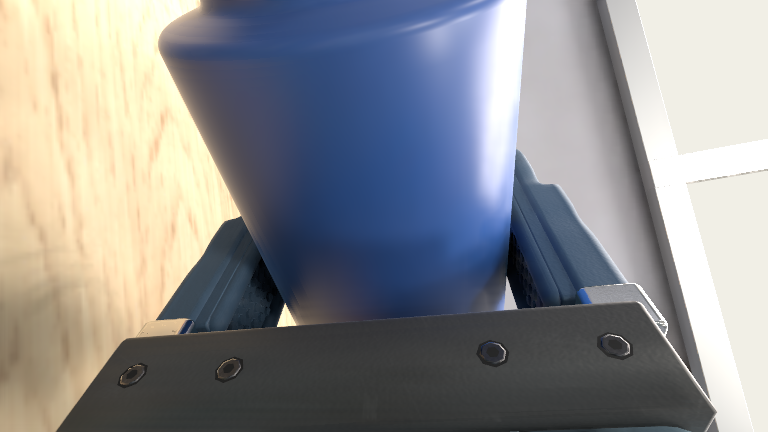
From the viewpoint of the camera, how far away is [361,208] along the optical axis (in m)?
0.070

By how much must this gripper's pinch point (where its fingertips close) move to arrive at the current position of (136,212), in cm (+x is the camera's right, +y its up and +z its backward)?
(-12.1, -0.7, -2.9)

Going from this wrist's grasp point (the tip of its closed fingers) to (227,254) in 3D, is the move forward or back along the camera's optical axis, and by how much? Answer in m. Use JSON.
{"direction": "back", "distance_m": 0.044}

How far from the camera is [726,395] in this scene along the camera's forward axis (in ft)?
1.625

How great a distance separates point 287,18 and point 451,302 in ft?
0.229

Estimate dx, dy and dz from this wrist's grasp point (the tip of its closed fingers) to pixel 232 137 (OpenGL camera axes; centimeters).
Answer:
(-3.0, 0.5, 8.6)

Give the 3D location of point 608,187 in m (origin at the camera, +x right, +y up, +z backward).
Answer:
(0.340, 0.043, -0.578)

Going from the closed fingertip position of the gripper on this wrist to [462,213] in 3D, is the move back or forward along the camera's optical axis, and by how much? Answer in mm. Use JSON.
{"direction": "back", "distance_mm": 75}

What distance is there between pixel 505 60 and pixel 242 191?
56mm

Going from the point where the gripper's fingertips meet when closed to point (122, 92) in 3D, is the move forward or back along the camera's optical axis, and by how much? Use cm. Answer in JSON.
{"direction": "forward", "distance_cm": 3.3}

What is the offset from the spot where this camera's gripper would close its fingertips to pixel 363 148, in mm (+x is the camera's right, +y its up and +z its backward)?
(-6, 2, 91)

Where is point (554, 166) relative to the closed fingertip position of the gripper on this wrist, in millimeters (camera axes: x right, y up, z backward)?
(263, 69, -444)

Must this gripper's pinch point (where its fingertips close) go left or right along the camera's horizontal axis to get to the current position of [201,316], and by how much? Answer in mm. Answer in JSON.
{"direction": "left", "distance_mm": 46}

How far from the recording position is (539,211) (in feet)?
0.339

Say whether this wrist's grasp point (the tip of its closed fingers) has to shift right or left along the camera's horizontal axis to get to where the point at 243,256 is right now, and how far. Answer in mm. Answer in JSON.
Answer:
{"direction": "left", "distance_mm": 43}

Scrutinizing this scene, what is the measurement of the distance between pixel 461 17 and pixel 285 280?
0.070 metres

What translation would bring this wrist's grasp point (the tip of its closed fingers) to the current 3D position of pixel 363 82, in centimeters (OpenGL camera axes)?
(-0.6, 1.1, 9.7)

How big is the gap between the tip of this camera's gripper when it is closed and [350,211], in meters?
0.083

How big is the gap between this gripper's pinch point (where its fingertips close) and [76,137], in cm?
13.3

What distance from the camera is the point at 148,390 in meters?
0.063
